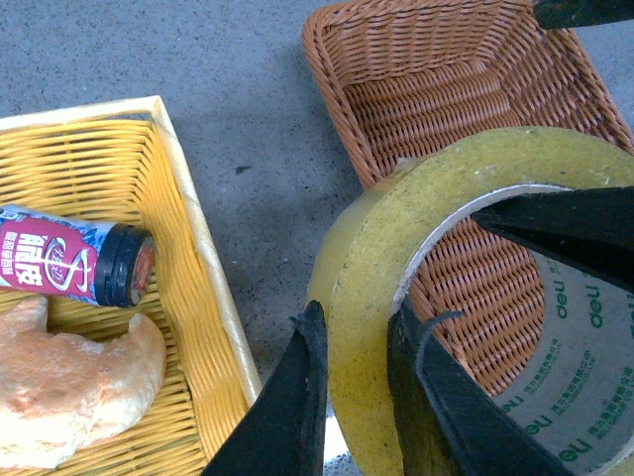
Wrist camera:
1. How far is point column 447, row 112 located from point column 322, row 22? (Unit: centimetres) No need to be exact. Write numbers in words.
fourteen centimetres
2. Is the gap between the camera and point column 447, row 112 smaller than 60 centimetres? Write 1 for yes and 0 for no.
1
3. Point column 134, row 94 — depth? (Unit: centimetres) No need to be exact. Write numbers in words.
thirty-one centimetres
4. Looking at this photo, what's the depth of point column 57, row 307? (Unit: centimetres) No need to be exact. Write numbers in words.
twenty-four centimetres
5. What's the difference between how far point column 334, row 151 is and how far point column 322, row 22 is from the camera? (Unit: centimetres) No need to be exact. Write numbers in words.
five centimetres
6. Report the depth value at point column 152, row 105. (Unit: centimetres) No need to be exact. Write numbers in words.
twenty-four centimetres
